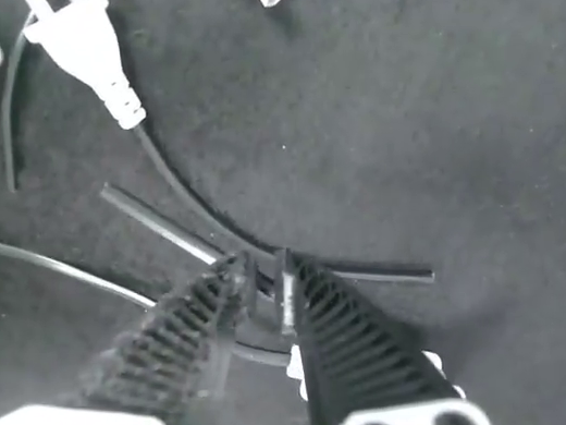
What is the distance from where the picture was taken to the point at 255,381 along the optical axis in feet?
0.693

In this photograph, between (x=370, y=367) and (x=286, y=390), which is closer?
(x=370, y=367)

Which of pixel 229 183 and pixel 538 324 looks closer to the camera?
pixel 229 183

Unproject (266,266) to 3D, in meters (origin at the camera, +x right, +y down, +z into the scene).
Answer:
(-0.006, 0.021, 0.190)

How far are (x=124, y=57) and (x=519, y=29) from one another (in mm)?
127

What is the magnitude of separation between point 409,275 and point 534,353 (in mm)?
67

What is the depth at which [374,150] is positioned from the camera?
0.172 m

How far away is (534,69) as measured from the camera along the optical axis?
161 mm

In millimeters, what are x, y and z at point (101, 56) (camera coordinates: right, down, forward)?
(-55, -47, 150)

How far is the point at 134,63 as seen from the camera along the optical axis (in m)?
0.161

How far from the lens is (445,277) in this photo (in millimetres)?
192

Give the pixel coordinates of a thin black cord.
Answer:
(170, 230)

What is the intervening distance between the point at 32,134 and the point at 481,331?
0.607ft

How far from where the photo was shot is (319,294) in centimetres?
11.3

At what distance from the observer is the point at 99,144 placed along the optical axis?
0.562 feet

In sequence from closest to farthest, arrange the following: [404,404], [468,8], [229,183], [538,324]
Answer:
1. [404,404]
2. [468,8]
3. [229,183]
4. [538,324]

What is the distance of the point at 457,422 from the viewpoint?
7.7cm

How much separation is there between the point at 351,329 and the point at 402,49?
100mm
